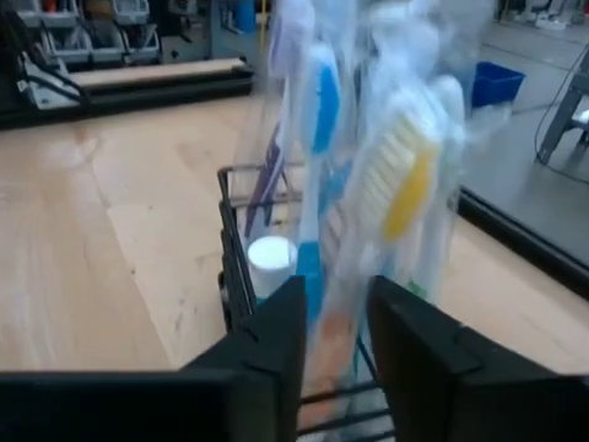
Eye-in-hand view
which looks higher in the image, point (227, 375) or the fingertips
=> the fingertips
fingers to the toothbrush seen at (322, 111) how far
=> 5.1 centimeters
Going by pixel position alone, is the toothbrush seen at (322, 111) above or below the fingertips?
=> above
